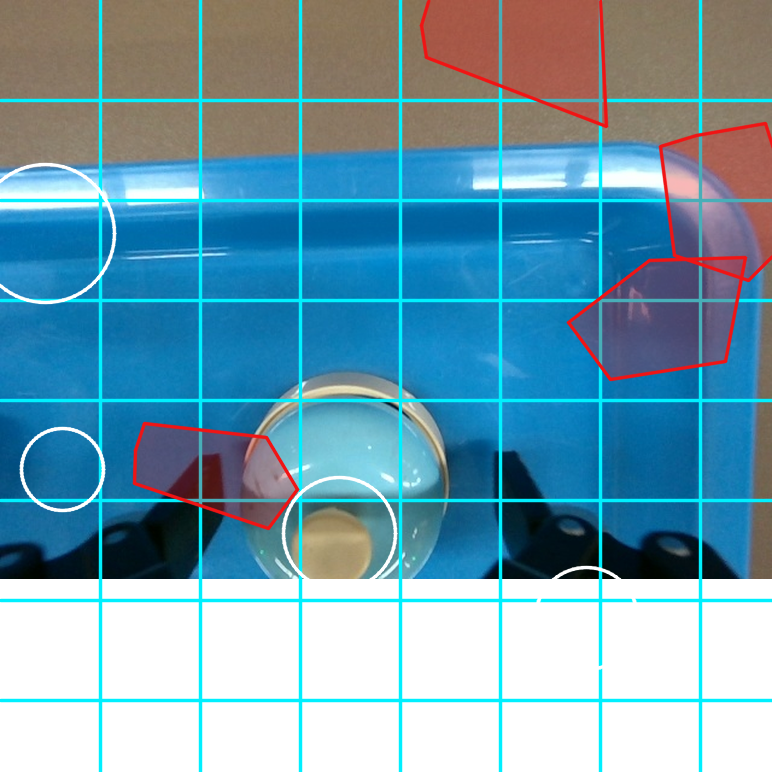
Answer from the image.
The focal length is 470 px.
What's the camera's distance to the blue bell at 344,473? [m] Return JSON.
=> {"answer_m": 0.12}
